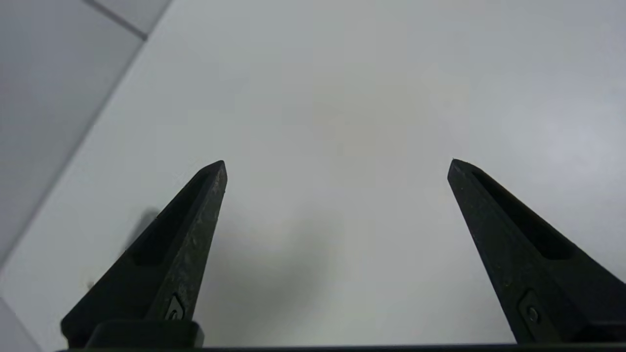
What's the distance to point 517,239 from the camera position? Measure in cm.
Approximately 8.3 cm.
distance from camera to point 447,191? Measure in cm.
Approximately 30.1 cm.
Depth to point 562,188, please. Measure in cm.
I'd say 27.8 cm.
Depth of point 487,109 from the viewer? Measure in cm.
Around 29.7 cm.
